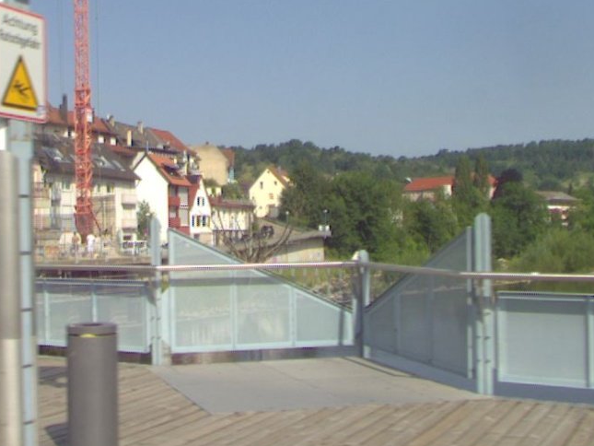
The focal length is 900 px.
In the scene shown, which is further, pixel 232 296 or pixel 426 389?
pixel 232 296

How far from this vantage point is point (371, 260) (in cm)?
1004

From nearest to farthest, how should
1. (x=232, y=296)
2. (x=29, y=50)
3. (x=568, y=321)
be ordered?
(x=29, y=50) < (x=568, y=321) < (x=232, y=296)

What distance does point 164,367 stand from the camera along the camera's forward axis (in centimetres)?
903

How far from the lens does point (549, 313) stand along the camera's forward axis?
775cm

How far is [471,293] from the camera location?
26.4 feet

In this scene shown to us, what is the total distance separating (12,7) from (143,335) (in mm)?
5052

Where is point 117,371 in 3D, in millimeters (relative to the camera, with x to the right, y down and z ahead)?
(-1100, 878, 5446)

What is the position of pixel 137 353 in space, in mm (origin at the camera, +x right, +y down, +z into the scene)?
(-1667, 1310, 9302)

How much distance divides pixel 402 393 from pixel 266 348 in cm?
205

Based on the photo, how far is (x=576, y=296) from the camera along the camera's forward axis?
772 cm

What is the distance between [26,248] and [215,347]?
150 ft

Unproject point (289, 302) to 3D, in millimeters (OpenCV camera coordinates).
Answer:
(-99, 816, 9698)

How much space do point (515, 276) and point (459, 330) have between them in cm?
86

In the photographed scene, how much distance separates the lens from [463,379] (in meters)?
7.89

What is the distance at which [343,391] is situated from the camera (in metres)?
7.99

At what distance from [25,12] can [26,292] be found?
2062 inches

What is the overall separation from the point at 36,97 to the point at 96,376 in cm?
165

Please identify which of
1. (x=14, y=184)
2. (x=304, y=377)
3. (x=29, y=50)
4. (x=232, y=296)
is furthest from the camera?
(x=14, y=184)

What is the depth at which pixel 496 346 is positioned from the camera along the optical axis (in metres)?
7.89

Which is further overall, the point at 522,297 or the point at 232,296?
the point at 232,296

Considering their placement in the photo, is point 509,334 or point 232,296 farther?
point 232,296

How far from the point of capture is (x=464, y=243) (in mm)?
8168
